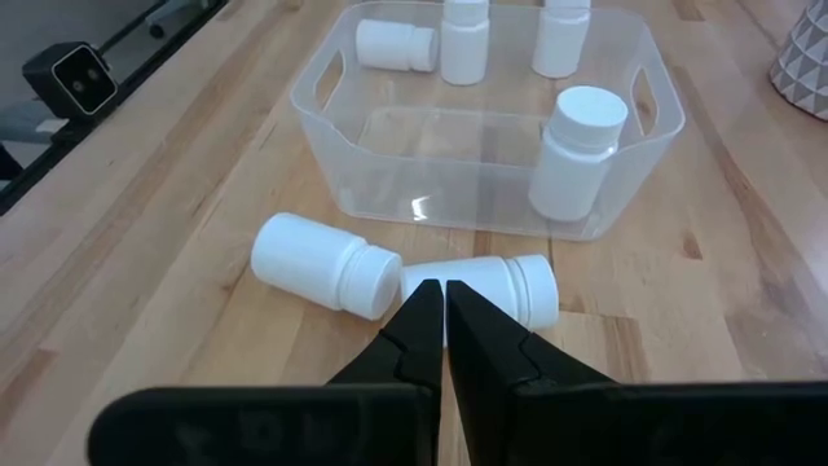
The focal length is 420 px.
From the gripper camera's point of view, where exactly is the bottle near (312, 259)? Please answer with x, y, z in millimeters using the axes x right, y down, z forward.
(-48, 14, 206)

